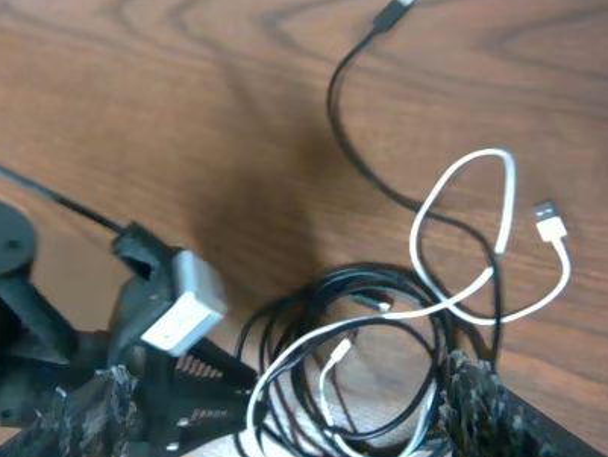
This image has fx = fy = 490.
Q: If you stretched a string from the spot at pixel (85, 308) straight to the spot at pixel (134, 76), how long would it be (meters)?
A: 0.245
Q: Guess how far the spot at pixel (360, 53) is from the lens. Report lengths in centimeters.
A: 43.2
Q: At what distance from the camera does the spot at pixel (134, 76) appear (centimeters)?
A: 51.0
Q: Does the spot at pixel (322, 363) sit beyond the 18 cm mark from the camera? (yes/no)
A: Yes.
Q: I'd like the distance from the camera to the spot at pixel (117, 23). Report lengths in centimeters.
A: 53.3
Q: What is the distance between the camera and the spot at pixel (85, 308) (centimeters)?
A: 46.9
